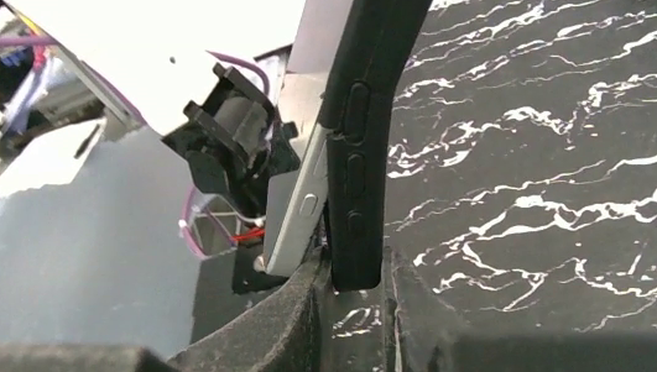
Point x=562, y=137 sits 17.5 in from the camera.
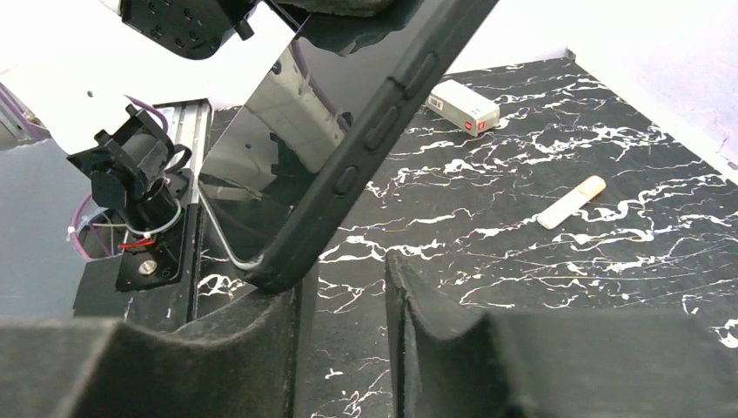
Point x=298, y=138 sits 3.9 in from the camera.
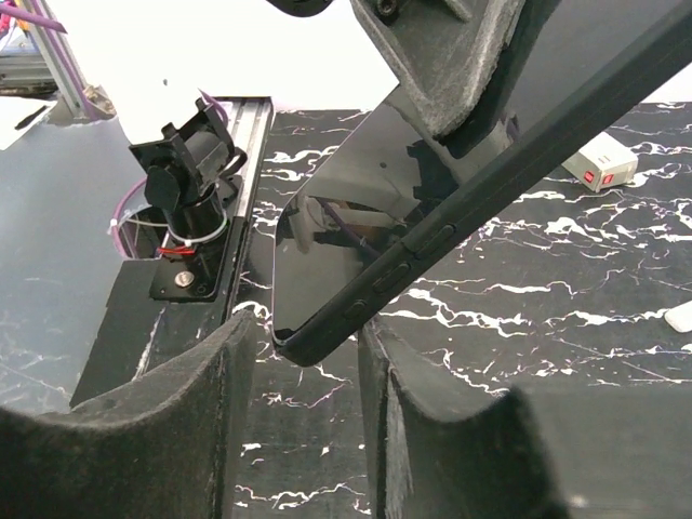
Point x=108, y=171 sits 24.4 in from the camera.
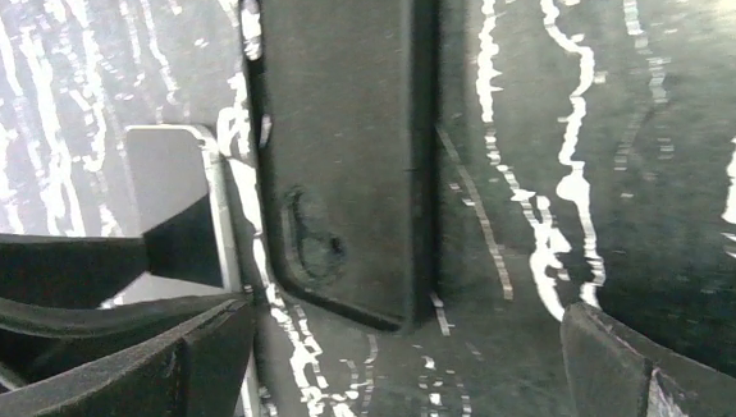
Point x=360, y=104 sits 7.2 in from the camera.
